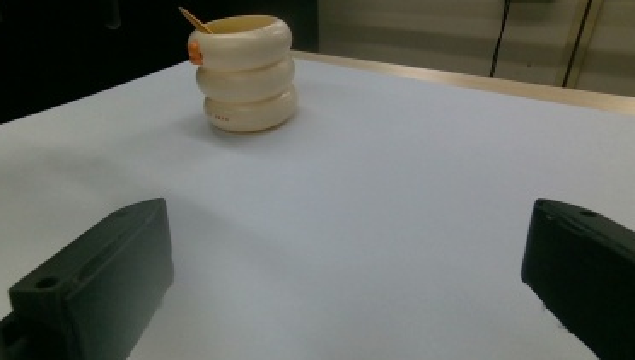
Q1. How far is the surface at (570,55) away from the surface at (468,188)?
Options: 1299 millimetres | 756 millimetres | 3836 millimetres | 2232 millimetres
A1. 1299 millimetres

Q2. Tell me how far into the scene the surface at (483,193) sits, measured from the camera.
Options: 153 millimetres | 271 millimetres
A2. 271 millimetres

Q3. How far is the surface at (468,188) from where the picture was taken?
Options: 69 millimetres | 138 millimetres | 34 millimetres | 278 millimetres
A3. 278 millimetres

Q4. what is distance of the surface at (570,55) to the camera
Options: 344 millimetres | 180 millimetres | 1255 millimetres | 657 millimetres
A4. 1255 millimetres

Q5. The surface at (622,31) from the surface at (483,193), distance?
Options: 1297 millimetres | 1959 millimetres | 2959 millimetres | 4468 millimetres
A5. 1297 millimetres

